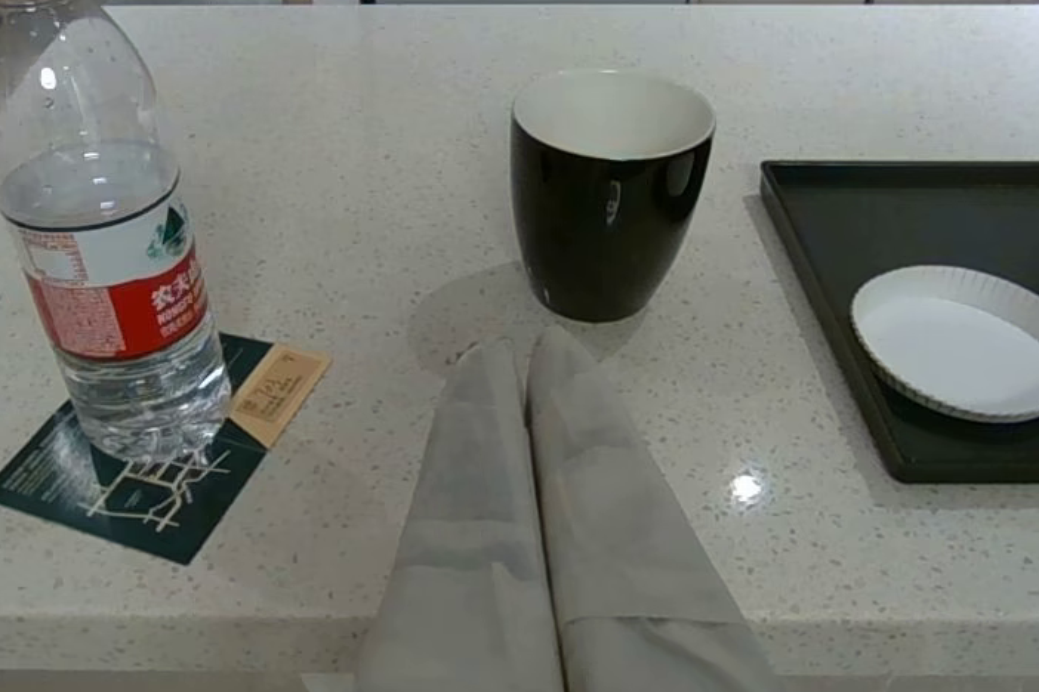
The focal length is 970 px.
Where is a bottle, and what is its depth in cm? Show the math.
Pixel: (99, 201)
Endpoints: (0, 213), (177, 163)
Apparent size = √((177 - 0)² + (213 - 163)²) = 184 px
Real size ≈ 6.1 cm
Depth = focal length · real size / apparent size = 970 · 6.1 / 184 = 32.2 cm
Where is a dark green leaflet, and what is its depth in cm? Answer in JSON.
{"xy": [136, 491], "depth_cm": 39.7}
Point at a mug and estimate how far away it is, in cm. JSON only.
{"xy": [610, 194], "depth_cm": 41.6}
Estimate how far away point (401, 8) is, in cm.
80.8
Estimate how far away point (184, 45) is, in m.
0.76
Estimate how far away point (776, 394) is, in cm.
44.3
